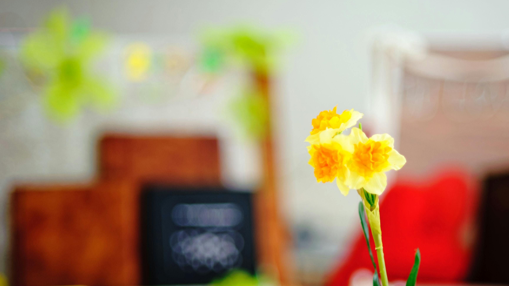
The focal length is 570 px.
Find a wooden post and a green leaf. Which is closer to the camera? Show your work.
Wooden post: at (269, 202), depth ≈ 110.4 cm
Green leaf: at (375, 277), depth ≈ 47.2 cm
Comparison: 47.2 < 110.4
Closer: green leaf
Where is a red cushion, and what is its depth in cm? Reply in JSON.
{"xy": [411, 231], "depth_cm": 119.3}
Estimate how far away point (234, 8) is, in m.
1.618
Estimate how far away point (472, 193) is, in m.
1.221
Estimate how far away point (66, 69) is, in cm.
107.4
